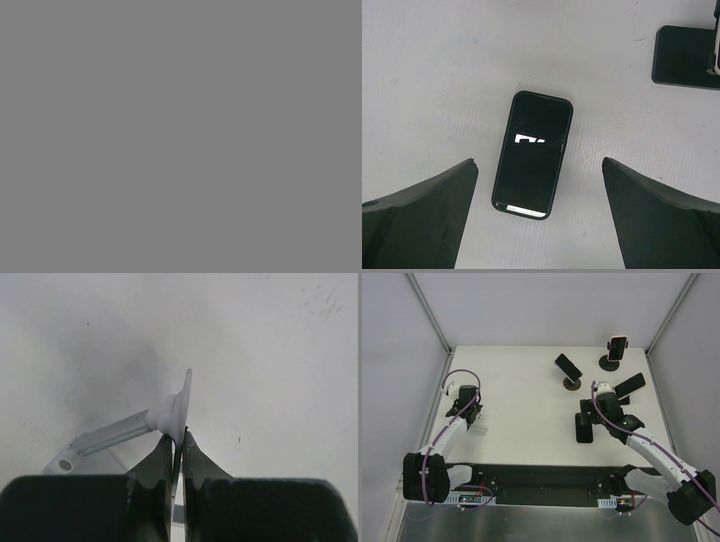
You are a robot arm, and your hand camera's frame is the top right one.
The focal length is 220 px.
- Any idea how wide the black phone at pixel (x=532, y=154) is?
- 74 mm
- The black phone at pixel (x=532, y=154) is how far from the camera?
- 266 mm
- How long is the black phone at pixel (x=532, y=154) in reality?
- 151 mm
